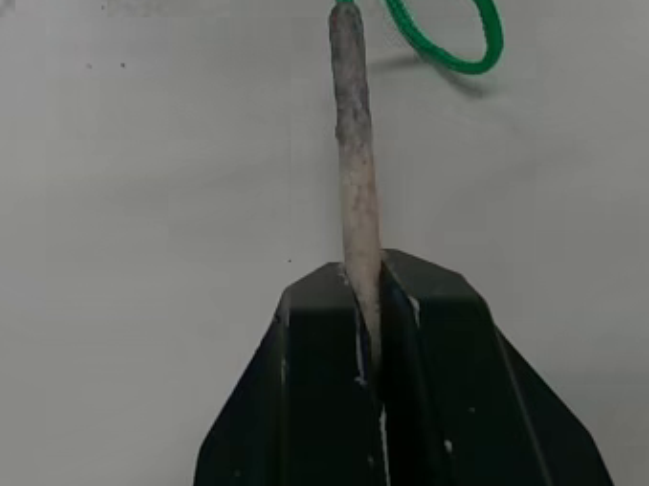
[request] What distance separates point [182, 22] from the camera (metres)?
[reply] roughly 0.134 meters
[request] distance camera point [123, 96]
Give it in metres.
[reply] roughly 0.129 meters
[request] Point [123, 88] vs point [500, 385]: is the first one nearer the camera?
[reply] nope
[request] Depth estimate for point [136, 92], please. Give it in metres.
[reply] roughly 0.129 meters
[request] what's the real distance point [420, 85] to point [182, 22]
Give it in metres.
[reply] roughly 0.045 meters
[request] How far into the scene is point [504, 113], counting from the camera (metres)?
[reply] roughly 0.125 meters
[request] What is the distance between the camera and point [420, 85] (metres)?
[reply] roughly 0.126 meters
